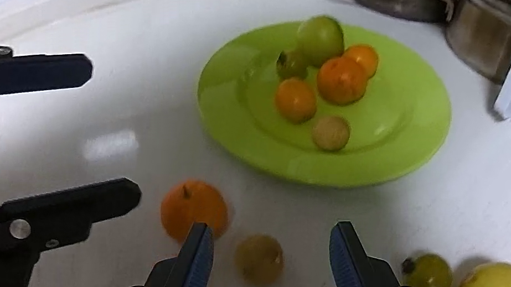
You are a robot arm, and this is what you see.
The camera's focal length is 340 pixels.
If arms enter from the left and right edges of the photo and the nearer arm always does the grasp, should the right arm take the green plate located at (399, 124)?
yes
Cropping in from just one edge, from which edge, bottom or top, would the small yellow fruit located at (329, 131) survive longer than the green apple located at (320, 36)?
top
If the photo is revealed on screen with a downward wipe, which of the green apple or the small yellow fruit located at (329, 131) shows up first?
the green apple
